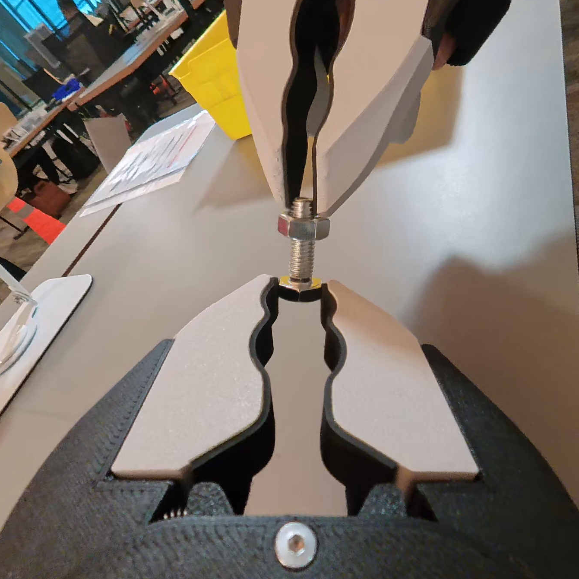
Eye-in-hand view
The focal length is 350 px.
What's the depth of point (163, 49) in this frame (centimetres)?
224.5 centimetres

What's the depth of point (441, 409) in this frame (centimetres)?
7.2 centimetres

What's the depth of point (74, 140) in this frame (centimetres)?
436.9 centimetres

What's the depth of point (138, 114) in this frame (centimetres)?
240.1 centimetres

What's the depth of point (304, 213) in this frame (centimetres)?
11.9 centimetres

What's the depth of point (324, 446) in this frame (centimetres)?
7.8 centimetres

